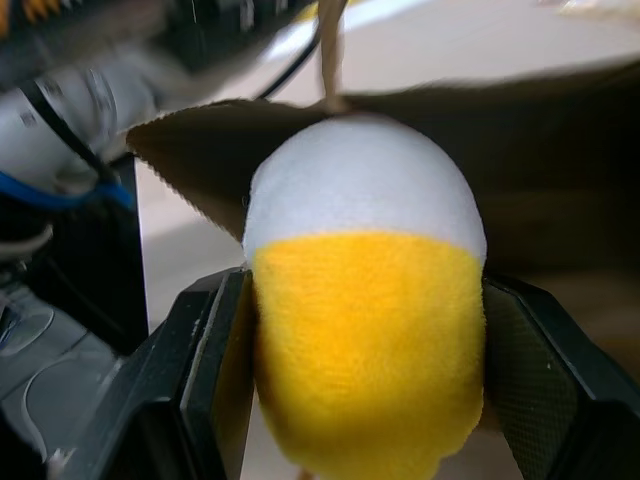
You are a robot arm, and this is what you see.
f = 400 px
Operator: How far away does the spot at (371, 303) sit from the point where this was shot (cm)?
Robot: 6.8 centimetres
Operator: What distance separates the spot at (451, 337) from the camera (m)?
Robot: 0.072 metres
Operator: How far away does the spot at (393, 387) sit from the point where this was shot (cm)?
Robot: 6.7 centimetres
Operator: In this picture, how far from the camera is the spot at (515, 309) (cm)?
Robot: 7.0 centimetres
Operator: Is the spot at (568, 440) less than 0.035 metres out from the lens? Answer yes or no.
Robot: no
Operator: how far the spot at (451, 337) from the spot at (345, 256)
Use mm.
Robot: 25 millimetres
